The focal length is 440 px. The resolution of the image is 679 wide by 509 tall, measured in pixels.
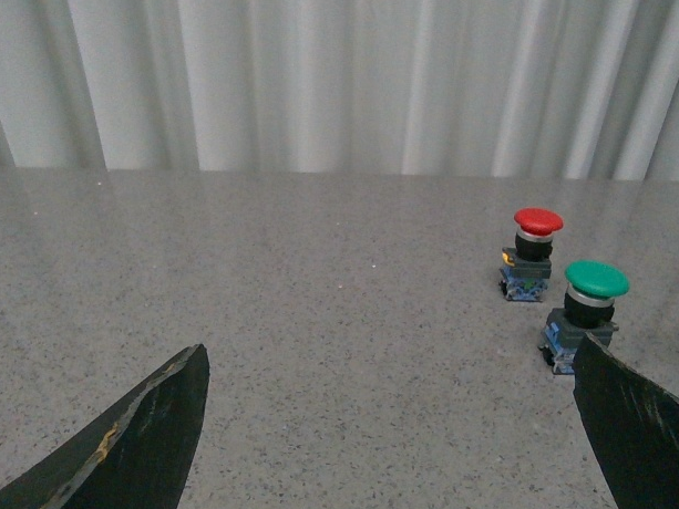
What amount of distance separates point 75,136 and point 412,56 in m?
0.54

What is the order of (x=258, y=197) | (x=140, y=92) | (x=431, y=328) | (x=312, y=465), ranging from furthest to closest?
(x=140, y=92) > (x=258, y=197) > (x=431, y=328) > (x=312, y=465)

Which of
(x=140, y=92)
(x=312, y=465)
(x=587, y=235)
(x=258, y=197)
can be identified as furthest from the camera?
(x=140, y=92)

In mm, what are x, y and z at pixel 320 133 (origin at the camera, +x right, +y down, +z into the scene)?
(-28, -182, 667)

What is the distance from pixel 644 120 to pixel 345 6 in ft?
1.53

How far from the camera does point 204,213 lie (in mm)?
553

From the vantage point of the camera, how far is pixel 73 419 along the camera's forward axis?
270 mm

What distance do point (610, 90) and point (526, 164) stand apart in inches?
5.80

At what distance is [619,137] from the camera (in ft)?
2.21

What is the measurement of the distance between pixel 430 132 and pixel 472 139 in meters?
0.07

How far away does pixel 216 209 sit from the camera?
56.5cm

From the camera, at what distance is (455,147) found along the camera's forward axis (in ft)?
2.25

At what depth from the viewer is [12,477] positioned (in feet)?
0.77

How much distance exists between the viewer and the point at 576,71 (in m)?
0.64

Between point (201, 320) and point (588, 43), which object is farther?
point (588, 43)

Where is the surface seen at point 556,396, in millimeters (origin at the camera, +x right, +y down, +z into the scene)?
(144, 94, 289)

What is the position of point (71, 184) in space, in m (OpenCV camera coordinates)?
(-0.390, -0.102, 0.643)

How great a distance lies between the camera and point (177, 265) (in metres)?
0.44

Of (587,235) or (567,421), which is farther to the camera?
(587,235)

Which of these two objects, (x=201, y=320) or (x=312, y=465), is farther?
(x=201, y=320)

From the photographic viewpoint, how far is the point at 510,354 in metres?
0.33

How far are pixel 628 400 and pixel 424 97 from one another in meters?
0.61
